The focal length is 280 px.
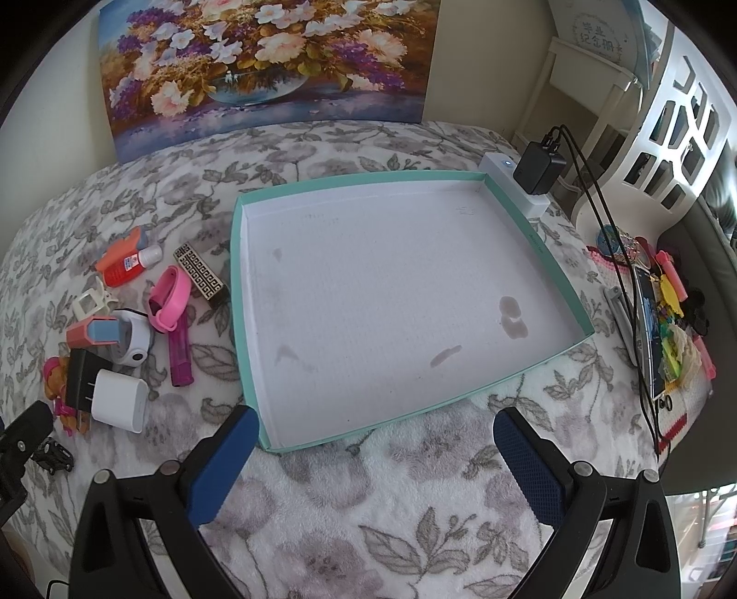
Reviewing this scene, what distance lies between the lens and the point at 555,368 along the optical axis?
223 millimetres

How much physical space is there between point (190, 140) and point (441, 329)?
1.690 ft

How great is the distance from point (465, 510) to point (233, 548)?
16.7 cm

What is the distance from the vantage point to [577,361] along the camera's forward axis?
0.230m

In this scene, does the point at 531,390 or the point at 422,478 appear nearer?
the point at 422,478

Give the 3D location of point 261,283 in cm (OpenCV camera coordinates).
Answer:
(-9.5, -3.5, 22.5)

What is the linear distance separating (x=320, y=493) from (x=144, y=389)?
159 mm

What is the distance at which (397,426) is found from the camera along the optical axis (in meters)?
0.188

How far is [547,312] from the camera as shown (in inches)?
9.73

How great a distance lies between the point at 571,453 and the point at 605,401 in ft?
0.252

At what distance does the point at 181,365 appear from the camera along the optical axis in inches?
7.04

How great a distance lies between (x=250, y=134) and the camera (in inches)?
13.78

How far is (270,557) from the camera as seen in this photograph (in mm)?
134

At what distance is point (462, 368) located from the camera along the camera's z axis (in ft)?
0.693

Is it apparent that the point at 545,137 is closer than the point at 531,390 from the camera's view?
No

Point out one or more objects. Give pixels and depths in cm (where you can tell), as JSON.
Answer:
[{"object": "flower painting", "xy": [267, 65]}, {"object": "shallow teal box lid", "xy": [530, 240], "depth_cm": 26.9}, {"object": "black adapter", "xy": [539, 168], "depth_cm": 26.4}, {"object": "white chair", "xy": [682, 125]}]

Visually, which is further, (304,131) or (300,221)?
(304,131)

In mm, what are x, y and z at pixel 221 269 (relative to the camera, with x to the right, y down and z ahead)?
(-140, -50, 230)
